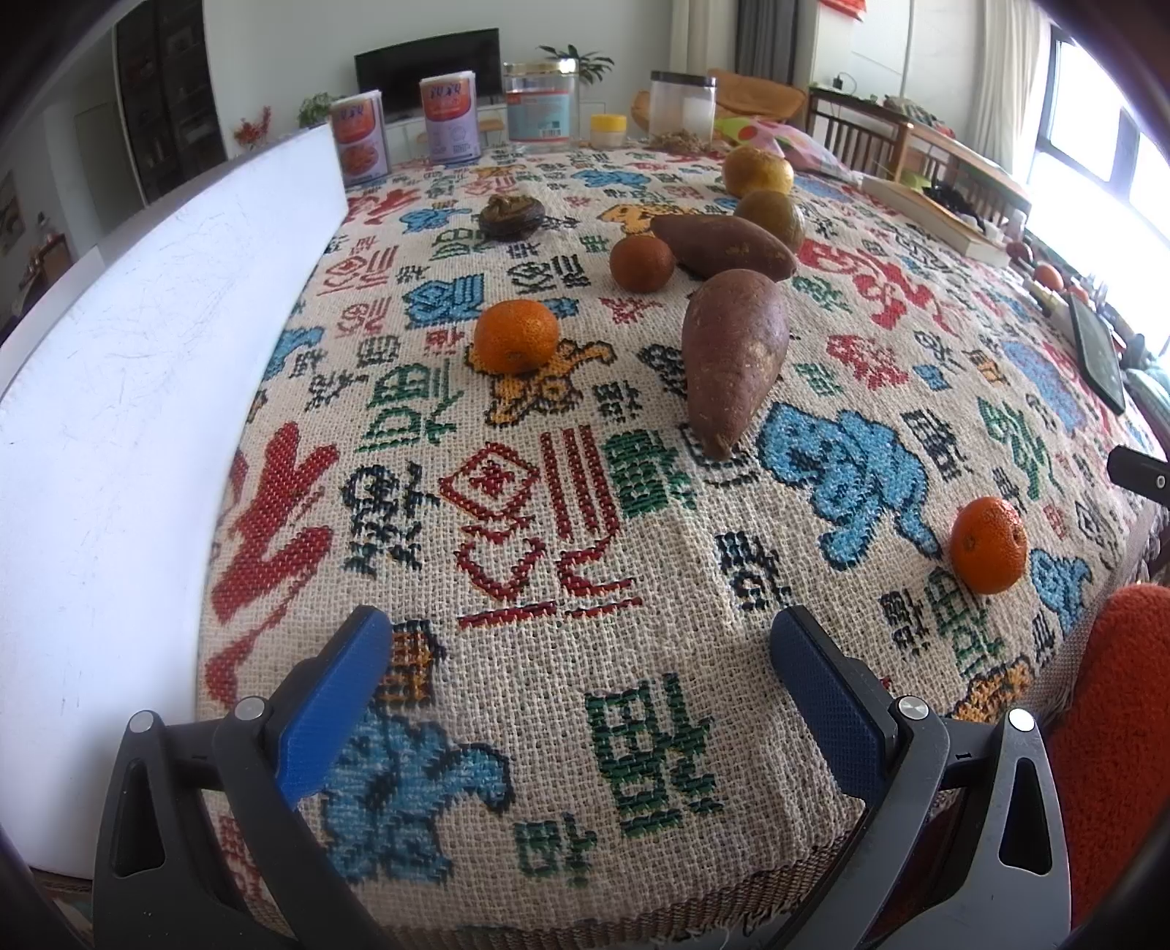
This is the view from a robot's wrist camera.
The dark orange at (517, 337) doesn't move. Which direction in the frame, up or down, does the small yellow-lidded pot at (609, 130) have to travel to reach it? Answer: down
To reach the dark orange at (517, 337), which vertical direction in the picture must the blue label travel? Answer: down
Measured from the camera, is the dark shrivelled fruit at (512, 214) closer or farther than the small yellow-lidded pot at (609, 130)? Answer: closer
